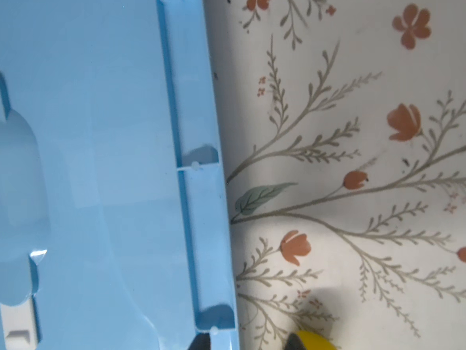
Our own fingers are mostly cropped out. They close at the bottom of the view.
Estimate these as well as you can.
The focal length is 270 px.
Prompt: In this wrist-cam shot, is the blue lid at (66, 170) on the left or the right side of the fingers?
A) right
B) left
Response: B

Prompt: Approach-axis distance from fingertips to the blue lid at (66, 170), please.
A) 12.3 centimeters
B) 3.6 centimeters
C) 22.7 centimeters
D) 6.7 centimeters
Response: D

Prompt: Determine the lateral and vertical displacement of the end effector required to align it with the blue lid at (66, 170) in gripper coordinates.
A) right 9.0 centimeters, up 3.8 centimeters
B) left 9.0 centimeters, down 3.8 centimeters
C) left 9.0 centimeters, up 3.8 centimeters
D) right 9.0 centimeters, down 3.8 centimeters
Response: C

